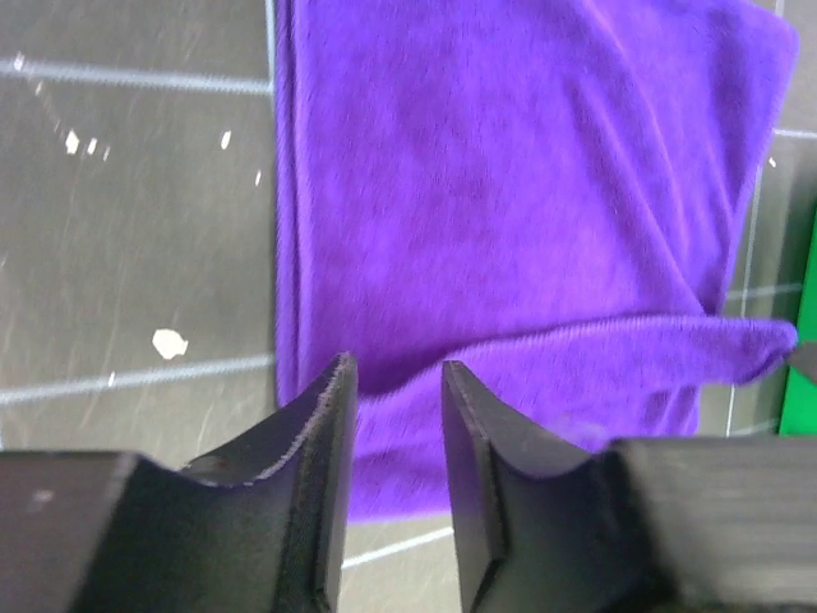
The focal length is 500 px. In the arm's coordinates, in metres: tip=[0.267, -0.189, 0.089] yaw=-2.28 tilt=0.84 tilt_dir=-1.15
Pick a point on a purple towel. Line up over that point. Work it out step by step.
Purple towel: pixel (517, 178)
Where the gripper would land: (325, 331)
Gap right in the image ≈ 0.096 m
Gap up in the image ≈ 0.069 m
Image right, in the arm's axes = (cos(yaw), sin(yaw)) = (cos(-2.28), sin(-2.28)) = (-0.651, -0.759)
Image up, in the arm's axes = (-sin(yaw), cos(yaw)) = (0.759, -0.651)
Move = gap right × image right + gap up × image up = 0.096 × (-0.651, -0.759) + 0.069 × (0.759, -0.651) = (-0.010, -0.118) m
Goal = tip + move = (0.267, -0.189) + (-0.010, -0.118) = (0.257, -0.307) m
Length of the move = √((-0.010)² + (-0.118)²) = 0.118 m
Lined up already (within 0.02 m)? 0.118 ≥ 0.02, so no
